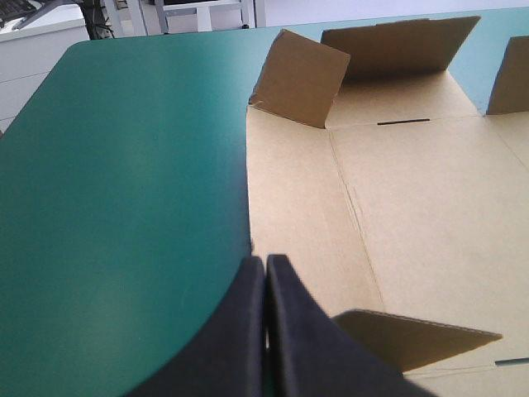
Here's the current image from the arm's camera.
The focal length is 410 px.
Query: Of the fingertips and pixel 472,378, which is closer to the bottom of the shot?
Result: Pixel 472,378 is closer to the bottom edge than the fingertips.
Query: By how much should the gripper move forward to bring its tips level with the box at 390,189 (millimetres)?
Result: Still 261 millimetres.
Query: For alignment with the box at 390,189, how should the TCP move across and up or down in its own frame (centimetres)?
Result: Move 12.5 centimetres right and 7.8 centimetres down.
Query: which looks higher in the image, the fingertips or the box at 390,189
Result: The box at 390,189 is higher in the image.
